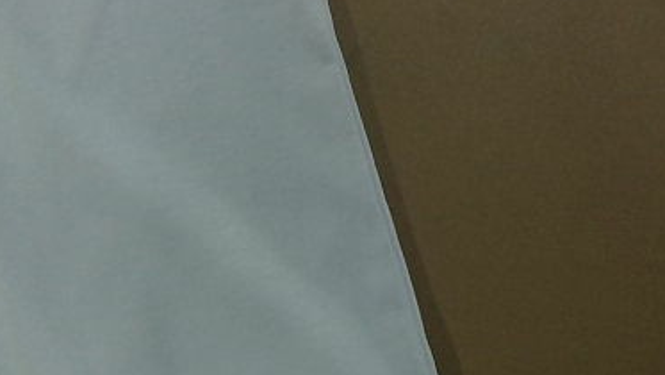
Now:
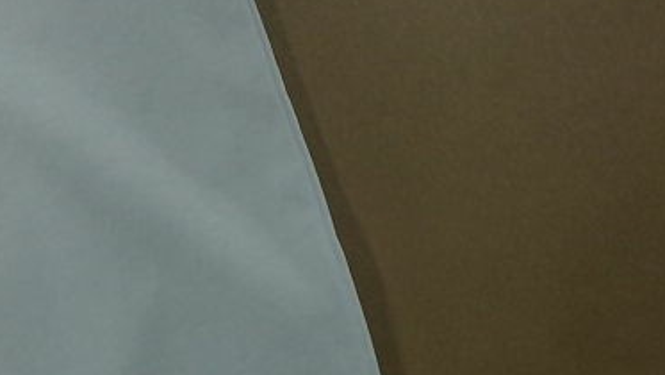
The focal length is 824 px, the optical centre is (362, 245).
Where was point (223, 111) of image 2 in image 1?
[328, 213]
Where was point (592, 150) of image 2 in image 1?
[661, 282]
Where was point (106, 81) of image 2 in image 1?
[221, 173]
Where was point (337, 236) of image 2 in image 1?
[427, 339]
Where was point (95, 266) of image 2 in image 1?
[210, 345]
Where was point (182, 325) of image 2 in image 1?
out of view
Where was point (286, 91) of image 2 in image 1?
[385, 200]
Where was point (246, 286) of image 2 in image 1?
out of view
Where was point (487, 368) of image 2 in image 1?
out of view
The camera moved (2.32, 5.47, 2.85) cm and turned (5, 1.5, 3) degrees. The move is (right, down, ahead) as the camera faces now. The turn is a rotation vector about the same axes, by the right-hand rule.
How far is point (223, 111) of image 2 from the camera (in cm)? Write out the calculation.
Match in image 1: (328, 213)
Lens distortion: small
With the camera's turn undone = (328, 213) rotated by (-5, -1.5, -3) degrees = (307, 287)
Parallax in y = 287 - 111 = 176 px
Pixels from centre = 287 - 245 = 42 px
Depth = (focal length * move down - pixels from centre * move ahead) / parallax = (824 * 5.47 - 42 * 2.85) / 176 = (4507.28 - 119.7) / 176 = 4387.58 / 176 = 24.9 cm
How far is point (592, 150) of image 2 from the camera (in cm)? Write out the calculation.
Match in image 1: (661, 282)
Lens distortion: small
With the camera's turn undone = (661, 282) rotated by (-5, -1.5, -3) degrees = (642, 339)
Parallax in y = 339 - 150 = 189 px
Pixels from centre = 339 - 245 = 94 px
Depth = (focal length * move down - pixels from centre * move ahead) / parallax = (824 * 5.47 - 94 * 2.85) / 189 = (4507.28 - 267.9) / 189 = 4239.38 / 189 = 22.4 cm
